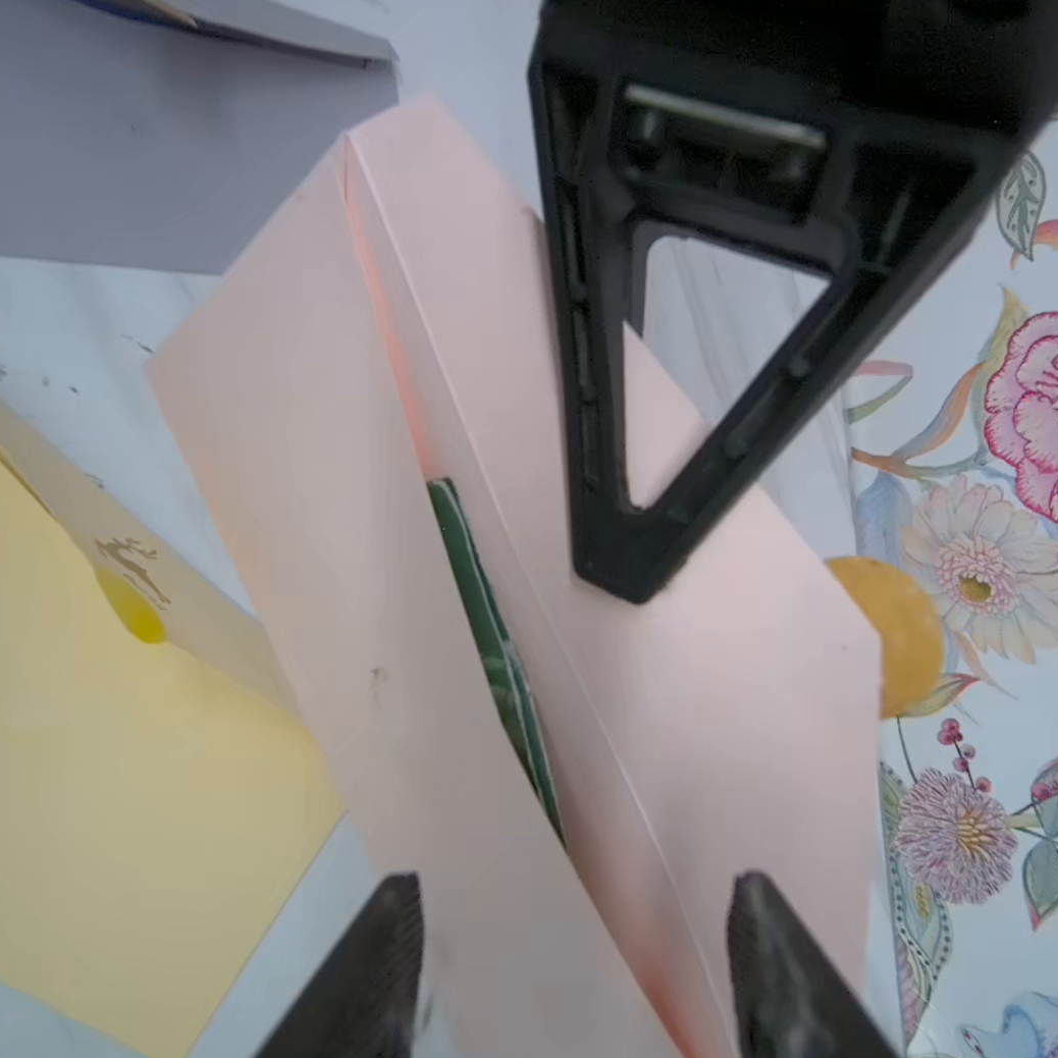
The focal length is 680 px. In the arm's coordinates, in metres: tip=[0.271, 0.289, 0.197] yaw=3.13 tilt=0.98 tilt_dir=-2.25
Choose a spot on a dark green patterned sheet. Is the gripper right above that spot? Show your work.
Dark green patterned sheet: at (498, 642)
Spot straight below the gripper: (201, 800)
Gap right in the image ≈ 0.008 m
Gap up in the image ≈ 0.038 m
Image right, in the arm's axes = (cos(yaw), sin(yaw)) = (cos(3.13), sin(3.13)) = (-1.000, 0.012)
Image up, in the arm's axes = (-sin(yaw), cos(yaw)) = (-0.012, -1.000)
Move = gap right × image right + gap up × image up = 0.008 × (-1.000, 0.012) + 0.038 × (-0.012, -1.000) = (-0.008, -0.038) m
New position = tip + move = (0.271, 0.289) + (-0.008, -0.038) = (0.263, 0.251) m
Length of the move = √((-0.008)² + (-0.038)²) = 0.039 m
Lined up (within 0.02 m)? 0.039 ≥ 0.02, so no
